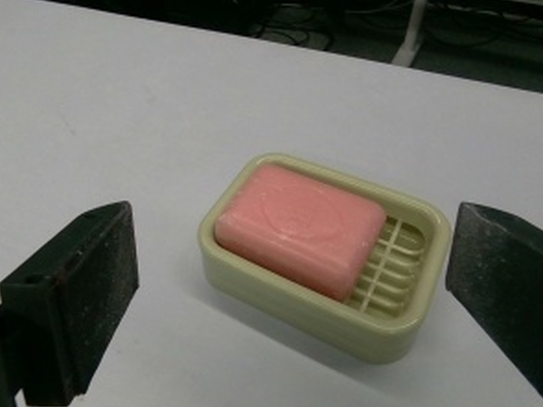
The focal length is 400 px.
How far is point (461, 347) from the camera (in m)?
0.202
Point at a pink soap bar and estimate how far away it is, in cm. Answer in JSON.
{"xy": [295, 223], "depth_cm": 20.2}
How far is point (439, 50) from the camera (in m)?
1.519
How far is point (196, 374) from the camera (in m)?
0.201
